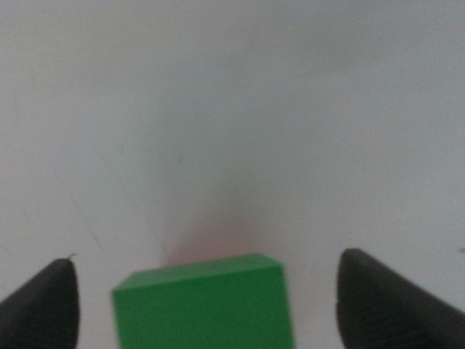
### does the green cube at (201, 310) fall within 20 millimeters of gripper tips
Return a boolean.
true

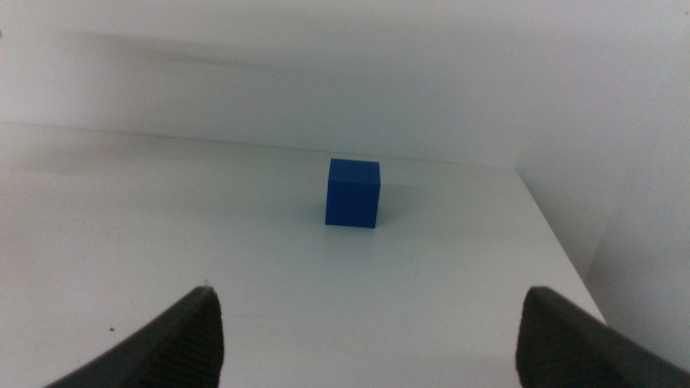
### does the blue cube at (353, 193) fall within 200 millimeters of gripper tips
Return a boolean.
false

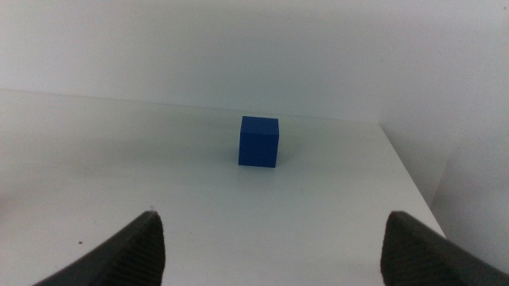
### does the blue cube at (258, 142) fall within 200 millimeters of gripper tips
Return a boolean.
false

